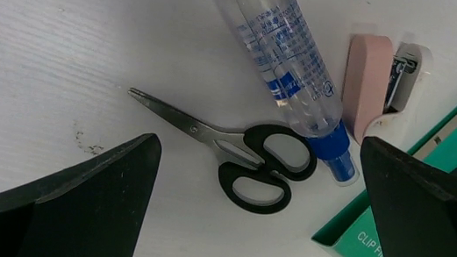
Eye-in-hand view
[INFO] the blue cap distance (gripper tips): 0.06 metres
